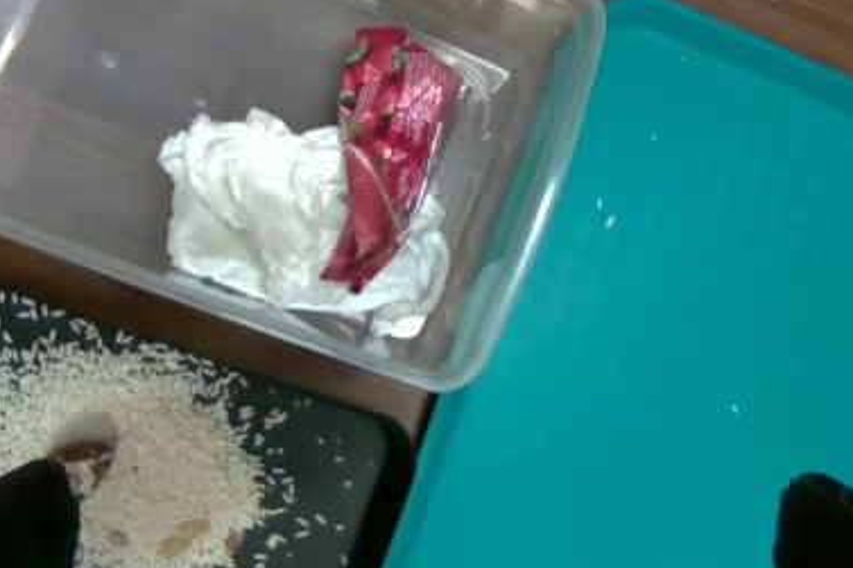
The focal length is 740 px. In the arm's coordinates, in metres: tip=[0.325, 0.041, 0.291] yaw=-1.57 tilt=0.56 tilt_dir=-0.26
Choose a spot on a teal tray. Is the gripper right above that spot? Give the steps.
Teal tray: pixel (752, 338)
Going straight down, the gripper lands at: (343, 362)
Error right in the picture ≈ 0.235 m
Error up in the picture ≈ 0.007 m
Picture right, in the arm's axes = (cos(yaw), sin(yaw)) = (cos(-1.57), sin(-1.57)) = (0.001, -1.000)
Picture up, in the arm's axes = (-sin(yaw), cos(yaw)) = (1.000, 0.001)
Move = error right × picture right + error up × picture up = 0.235 × (0.001, -1.000) + 0.007 × (1.000, 0.001) = (0.007, -0.235) m
Target = tip + move = (0.325, 0.041) + (0.007, -0.235) = (0.332, -0.194) m
Length of the move = √(0.007² + (-0.235)²) = 0.235 m
Lined up (within 0.02 m)? 0.235 ≥ 0.02, so no
